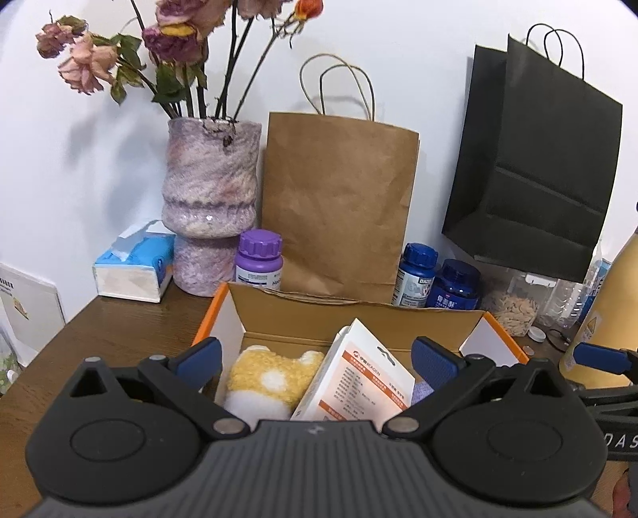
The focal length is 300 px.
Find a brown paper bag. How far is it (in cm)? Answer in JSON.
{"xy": [337, 177], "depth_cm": 37.4}
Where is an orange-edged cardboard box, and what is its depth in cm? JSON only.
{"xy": [293, 324], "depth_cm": 34.0}
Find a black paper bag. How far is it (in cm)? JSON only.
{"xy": [530, 197], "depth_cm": 32.7}
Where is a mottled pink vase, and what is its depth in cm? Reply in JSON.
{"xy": [209, 191], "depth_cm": 33.0}
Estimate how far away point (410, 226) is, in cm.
47.3
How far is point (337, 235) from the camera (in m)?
0.40
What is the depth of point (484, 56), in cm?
31.1
